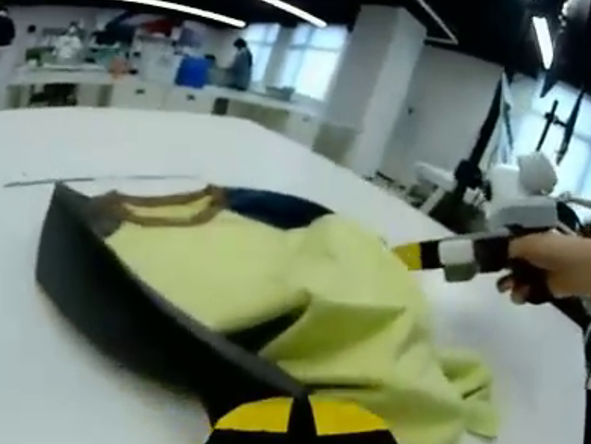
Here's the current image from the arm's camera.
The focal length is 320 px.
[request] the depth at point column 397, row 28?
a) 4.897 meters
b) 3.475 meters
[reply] b)
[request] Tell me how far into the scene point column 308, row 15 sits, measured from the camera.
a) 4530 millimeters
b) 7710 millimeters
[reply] a)
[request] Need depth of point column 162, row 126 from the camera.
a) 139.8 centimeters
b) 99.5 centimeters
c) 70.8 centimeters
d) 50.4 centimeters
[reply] c)
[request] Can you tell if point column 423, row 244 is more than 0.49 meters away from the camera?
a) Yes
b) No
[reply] b)
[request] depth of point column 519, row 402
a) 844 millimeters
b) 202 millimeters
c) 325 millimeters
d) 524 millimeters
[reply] b)
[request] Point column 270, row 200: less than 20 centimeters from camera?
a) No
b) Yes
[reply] a)
